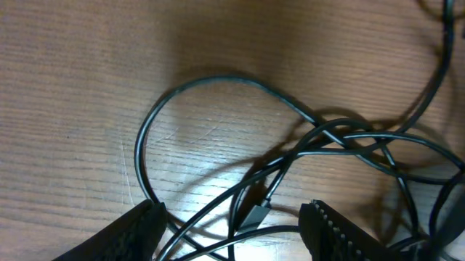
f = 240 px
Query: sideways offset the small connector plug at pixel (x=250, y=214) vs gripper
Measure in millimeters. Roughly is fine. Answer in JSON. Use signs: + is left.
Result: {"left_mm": -12}
